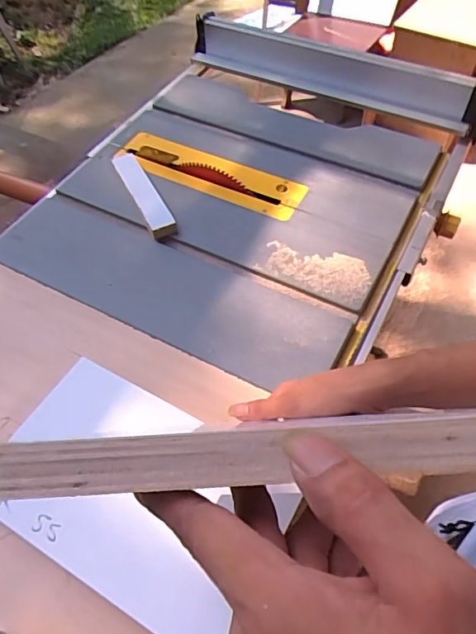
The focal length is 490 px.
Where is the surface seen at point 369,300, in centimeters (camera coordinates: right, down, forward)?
(19.2, -2.5, 71.9)

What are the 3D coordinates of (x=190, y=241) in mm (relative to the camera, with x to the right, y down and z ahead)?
(-75, -119, 777)

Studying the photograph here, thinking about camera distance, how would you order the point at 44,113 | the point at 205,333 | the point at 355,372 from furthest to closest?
1. the point at 44,113
2. the point at 205,333
3. the point at 355,372

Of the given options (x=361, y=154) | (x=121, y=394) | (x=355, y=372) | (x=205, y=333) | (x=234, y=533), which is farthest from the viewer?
(x=361, y=154)

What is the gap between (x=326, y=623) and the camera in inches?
5.52

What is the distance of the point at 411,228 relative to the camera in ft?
2.605

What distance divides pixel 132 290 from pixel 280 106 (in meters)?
1.838

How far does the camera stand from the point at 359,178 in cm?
86.4

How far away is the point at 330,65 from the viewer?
96.6 cm

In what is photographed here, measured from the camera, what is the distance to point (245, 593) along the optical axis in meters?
0.152

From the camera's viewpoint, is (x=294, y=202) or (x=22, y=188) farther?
(x=22, y=188)

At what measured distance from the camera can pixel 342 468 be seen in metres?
0.164

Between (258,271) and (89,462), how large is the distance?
0.576 meters

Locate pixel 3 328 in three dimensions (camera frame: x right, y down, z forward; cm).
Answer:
(-32.3, 1.5, 68.2)

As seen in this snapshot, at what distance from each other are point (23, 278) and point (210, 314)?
0.932ft

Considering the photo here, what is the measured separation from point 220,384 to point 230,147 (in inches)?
19.23

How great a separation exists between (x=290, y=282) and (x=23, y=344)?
1.255 feet

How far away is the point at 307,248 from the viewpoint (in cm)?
76.3

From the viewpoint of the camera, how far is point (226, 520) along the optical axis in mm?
175

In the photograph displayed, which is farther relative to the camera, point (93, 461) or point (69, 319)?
point (69, 319)

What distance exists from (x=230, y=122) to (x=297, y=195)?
221mm

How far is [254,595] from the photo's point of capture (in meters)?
0.150

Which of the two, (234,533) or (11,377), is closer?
(234,533)
